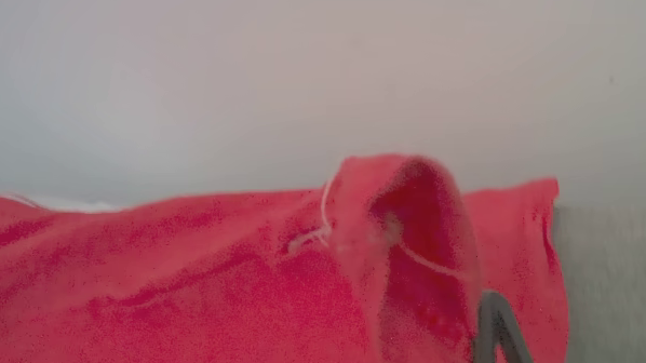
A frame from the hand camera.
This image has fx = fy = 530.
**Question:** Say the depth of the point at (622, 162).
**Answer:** About 32.5 cm

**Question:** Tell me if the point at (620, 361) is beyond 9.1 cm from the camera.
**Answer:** Yes

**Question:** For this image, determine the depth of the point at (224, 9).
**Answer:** About 32.5 cm

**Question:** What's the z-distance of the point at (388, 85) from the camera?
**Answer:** About 32.9 cm

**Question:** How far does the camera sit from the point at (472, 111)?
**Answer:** About 32.5 cm

